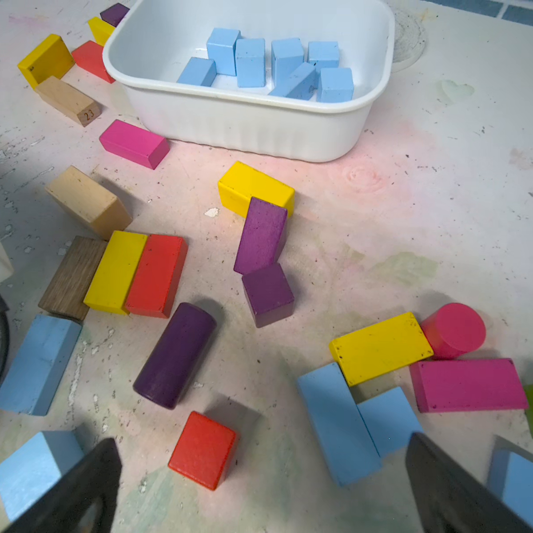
Q1. What left-right and up-down translation of the end effector aligns it with the white tub @ (220,115), leaving depth alone in centimeters?
A1. Left 3.3 cm, then up 8.8 cm.

Q2. Verify: TCP axis passes within 4 cm of the blue block @ (353,461).
A2. No.

Q3. How far past the fingertips, in the pointing direction, is the blue block @ (353,461) in centimeters?
A3. Roughly 4.7 cm.

Q4. Is the target, the yellow block @ (380,348), left or right of where the fingers are?
A4. Right.

